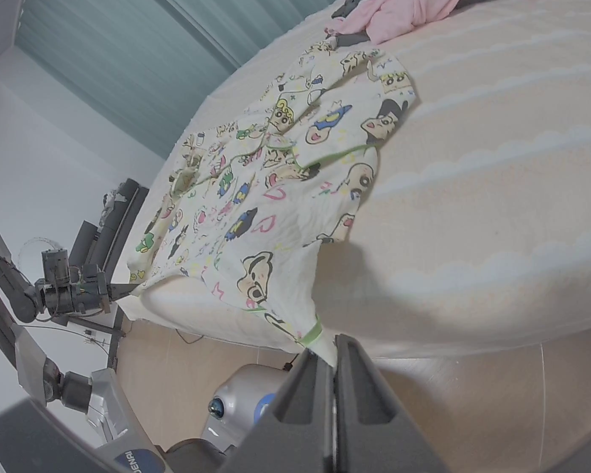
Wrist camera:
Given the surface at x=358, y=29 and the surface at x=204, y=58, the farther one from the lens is the surface at x=204, y=58.
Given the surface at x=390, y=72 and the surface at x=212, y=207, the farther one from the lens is the surface at x=212, y=207.
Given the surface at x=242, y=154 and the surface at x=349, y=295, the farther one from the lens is the surface at x=242, y=154.
